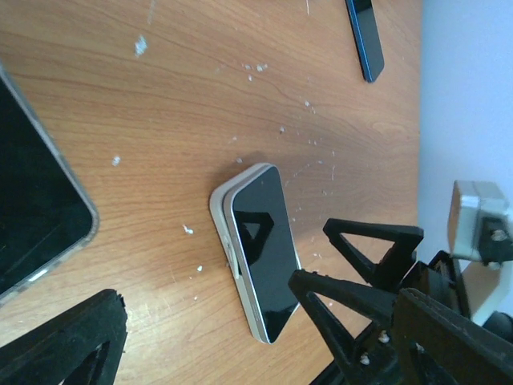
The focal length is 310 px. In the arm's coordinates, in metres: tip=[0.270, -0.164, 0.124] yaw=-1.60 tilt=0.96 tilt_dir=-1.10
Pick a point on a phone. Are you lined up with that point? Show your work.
Phone: at (248, 208)
Spot straight below the gripper: (89, 255)
Gap right in the picture: about 0.110 m
Gap up in the picture: about 0.020 m
Picture right, in the arm's axes = (cos(yaw), sin(yaw)) = (cos(-1.60), sin(-1.60)) = (-0.029, -1.000)
Picture up, in the arm's axes = (-sin(yaw), cos(yaw)) = (1.000, -0.029)
Move = gap right * picture right + gap up * picture up = 0.110 * (-0.029, -1.000) + 0.020 * (1.000, -0.029) = (0.017, -0.111) m
Goal = tip + move = (0.270, -0.164) + (0.017, -0.111) = (0.287, -0.275) m
Distance to move = sqrt(0.017^2 + (-0.111)^2) = 0.112 m
Lined up (within 0.02 m)? 0.112 >= 0.02, so no
